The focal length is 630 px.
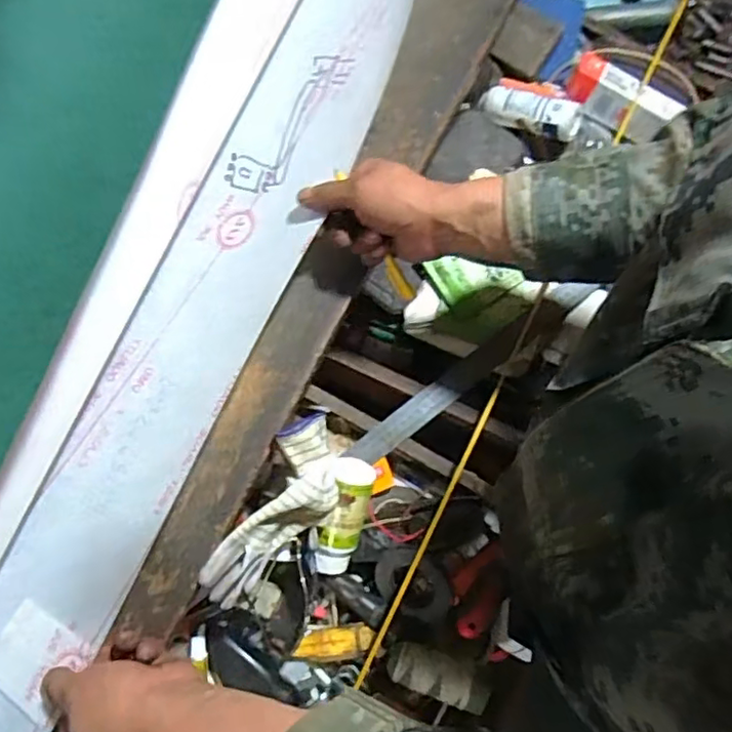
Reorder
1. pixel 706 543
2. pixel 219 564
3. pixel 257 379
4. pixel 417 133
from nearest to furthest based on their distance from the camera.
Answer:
pixel 706 543, pixel 219 564, pixel 257 379, pixel 417 133

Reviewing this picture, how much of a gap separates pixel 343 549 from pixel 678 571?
41.5cm

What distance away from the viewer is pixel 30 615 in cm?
50.9

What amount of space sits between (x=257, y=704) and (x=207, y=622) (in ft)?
0.81

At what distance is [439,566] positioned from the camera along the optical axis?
65.4 cm

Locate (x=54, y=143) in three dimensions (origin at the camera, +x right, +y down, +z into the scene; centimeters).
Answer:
(-23.7, -16.9, 49.6)

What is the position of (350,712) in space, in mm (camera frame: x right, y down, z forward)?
(-9, 204, 360)

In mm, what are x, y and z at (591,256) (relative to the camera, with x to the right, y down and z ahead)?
(168, -81, 476)

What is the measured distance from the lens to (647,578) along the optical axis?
265 millimetres

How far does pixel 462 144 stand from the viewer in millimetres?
735

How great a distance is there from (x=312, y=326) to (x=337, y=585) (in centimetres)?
26.8

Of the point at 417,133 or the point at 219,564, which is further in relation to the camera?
the point at 417,133

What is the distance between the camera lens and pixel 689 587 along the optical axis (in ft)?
0.78

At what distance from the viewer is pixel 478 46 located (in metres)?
0.70

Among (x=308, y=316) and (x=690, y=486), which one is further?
(x=308, y=316)

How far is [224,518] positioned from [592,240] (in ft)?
1.21

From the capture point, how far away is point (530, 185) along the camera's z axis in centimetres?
48.4

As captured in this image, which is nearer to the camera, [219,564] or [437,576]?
[219,564]

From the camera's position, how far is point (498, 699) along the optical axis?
644 mm

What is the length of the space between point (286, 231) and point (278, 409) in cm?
15.9

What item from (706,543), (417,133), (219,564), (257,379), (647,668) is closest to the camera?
(647,668)

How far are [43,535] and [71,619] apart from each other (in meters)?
0.08

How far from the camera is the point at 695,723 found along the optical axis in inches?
7.23
